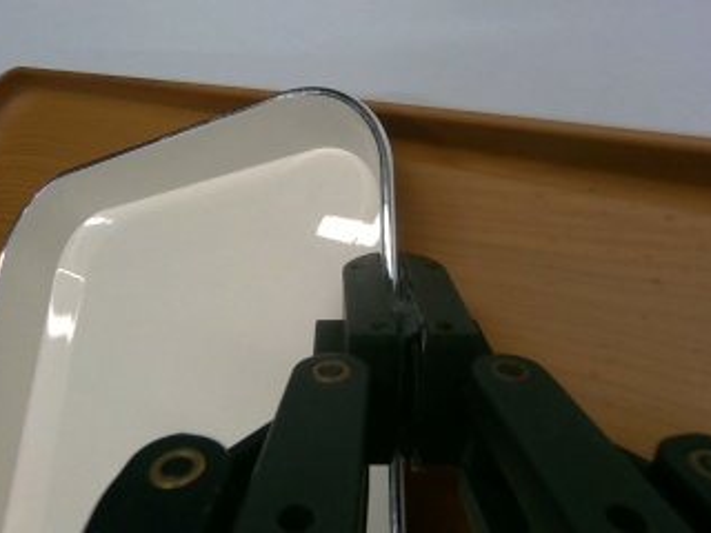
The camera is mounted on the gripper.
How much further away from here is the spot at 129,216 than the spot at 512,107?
4.7 cm
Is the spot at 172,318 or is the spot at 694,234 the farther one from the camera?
The spot at 172,318
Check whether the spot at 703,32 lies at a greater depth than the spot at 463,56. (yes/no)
No
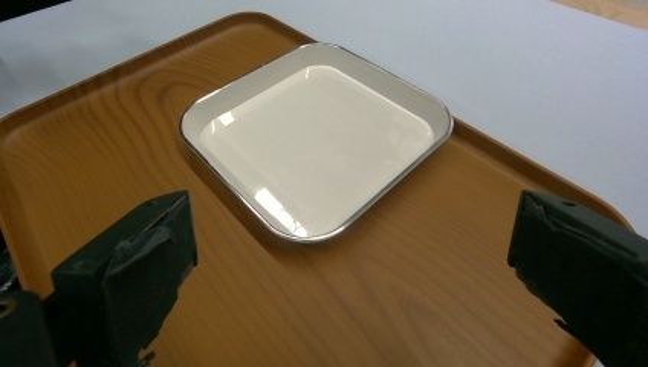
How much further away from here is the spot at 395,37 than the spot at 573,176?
10.8 cm
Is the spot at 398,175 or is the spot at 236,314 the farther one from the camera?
The spot at 398,175
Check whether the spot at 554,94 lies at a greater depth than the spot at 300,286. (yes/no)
Yes
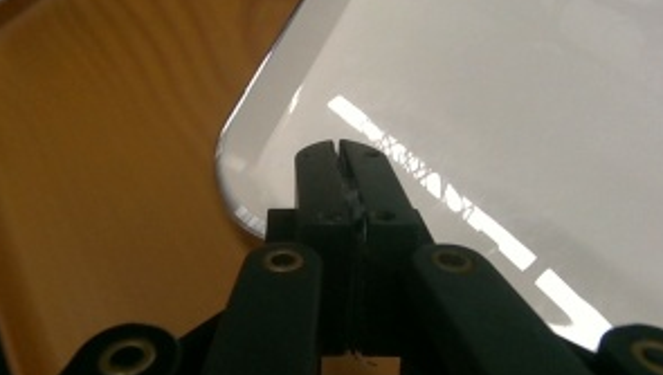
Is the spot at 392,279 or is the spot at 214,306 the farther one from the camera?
The spot at 214,306
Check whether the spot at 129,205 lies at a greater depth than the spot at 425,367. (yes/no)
Yes
